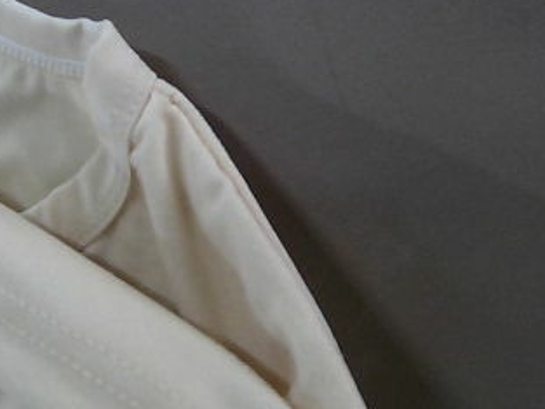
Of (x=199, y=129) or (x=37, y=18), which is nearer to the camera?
(x=199, y=129)

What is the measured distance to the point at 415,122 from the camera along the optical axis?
7.62 inches

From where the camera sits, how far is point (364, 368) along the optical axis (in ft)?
0.671

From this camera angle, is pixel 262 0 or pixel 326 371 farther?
pixel 262 0

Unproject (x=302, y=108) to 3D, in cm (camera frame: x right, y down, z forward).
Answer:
(0.8, -2.5, 20.5)

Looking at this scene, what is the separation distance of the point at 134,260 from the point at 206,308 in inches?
1.14

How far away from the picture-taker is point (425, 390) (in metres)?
0.199

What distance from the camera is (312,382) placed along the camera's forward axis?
7.12 inches

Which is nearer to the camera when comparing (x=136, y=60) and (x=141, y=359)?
(x=141, y=359)

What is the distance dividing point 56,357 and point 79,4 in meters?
0.098

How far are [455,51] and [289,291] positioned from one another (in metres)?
0.069

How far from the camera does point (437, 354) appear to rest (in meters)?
0.197

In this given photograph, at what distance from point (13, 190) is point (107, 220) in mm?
35

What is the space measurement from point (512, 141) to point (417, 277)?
40 millimetres

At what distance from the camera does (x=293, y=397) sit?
0.183m

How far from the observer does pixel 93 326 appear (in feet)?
0.646

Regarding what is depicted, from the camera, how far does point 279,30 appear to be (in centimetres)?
20.5

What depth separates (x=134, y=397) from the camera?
7.43 inches

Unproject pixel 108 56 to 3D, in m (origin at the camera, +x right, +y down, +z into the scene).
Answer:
(-0.045, -0.041, 0.220)

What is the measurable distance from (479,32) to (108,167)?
0.105 meters

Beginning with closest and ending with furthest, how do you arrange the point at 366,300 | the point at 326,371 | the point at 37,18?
1. the point at 326,371
2. the point at 366,300
3. the point at 37,18

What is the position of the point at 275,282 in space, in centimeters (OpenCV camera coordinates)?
(0.1, 1.8, 19.0)

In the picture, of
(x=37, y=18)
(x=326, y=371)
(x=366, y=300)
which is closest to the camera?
(x=326, y=371)
